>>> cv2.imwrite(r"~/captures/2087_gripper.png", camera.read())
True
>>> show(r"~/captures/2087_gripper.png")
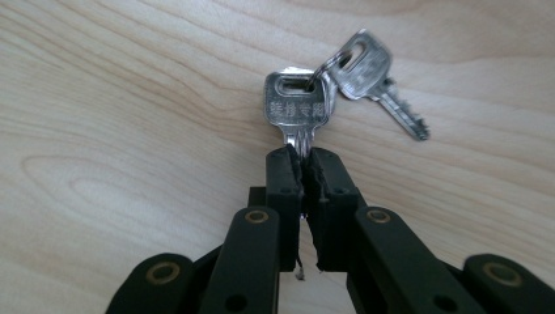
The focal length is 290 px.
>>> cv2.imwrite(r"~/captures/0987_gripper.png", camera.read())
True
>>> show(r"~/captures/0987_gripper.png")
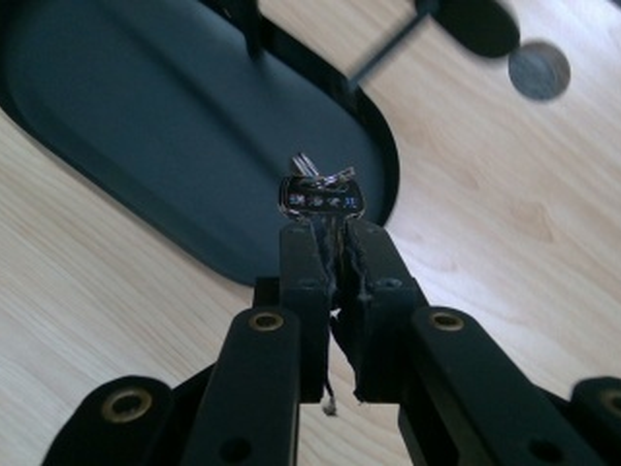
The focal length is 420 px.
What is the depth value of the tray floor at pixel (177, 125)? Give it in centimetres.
29.0 centimetres
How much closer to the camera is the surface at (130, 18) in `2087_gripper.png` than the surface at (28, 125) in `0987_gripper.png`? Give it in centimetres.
17.0 centimetres
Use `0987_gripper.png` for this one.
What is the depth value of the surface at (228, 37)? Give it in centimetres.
29.8 centimetres
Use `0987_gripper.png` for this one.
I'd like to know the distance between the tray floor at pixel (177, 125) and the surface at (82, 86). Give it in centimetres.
7.1 centimetres
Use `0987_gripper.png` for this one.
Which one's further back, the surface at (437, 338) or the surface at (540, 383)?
the surface at (540, 383)
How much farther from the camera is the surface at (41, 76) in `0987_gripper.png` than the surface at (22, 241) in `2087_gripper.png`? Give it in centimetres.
16.0 centimetres
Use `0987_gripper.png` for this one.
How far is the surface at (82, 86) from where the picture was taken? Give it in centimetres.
28.6 centimetres
